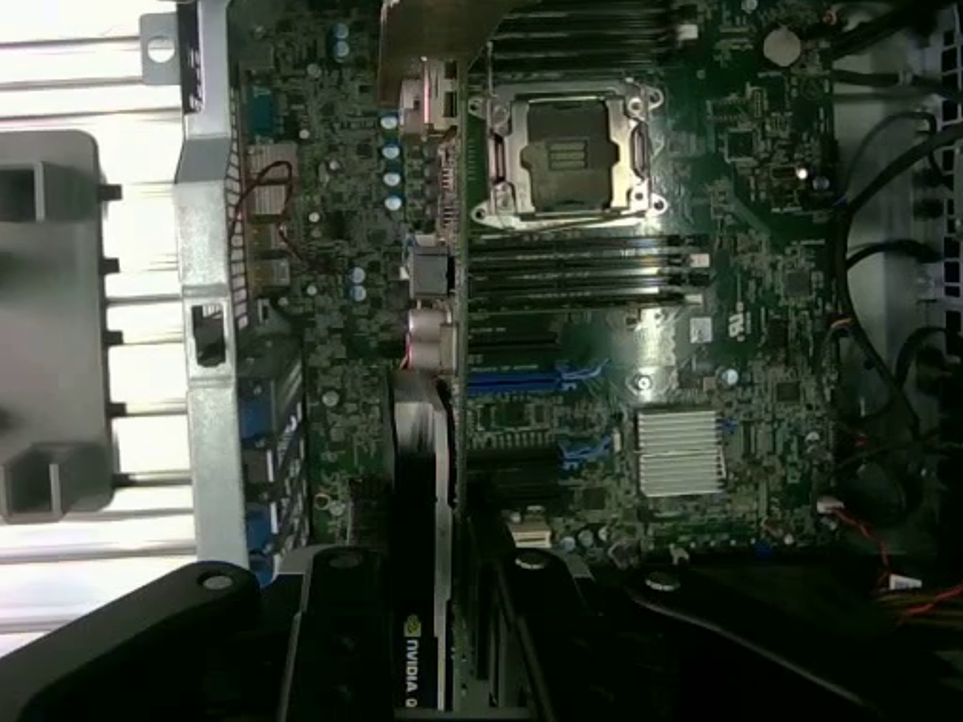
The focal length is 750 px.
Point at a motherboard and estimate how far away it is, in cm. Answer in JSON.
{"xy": [639, 277], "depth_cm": 38.8}
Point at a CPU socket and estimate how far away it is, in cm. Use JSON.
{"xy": [567, 143], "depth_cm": 38.4}
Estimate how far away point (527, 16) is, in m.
0.381
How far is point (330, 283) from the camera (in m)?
0.387
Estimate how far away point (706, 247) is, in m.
0.389
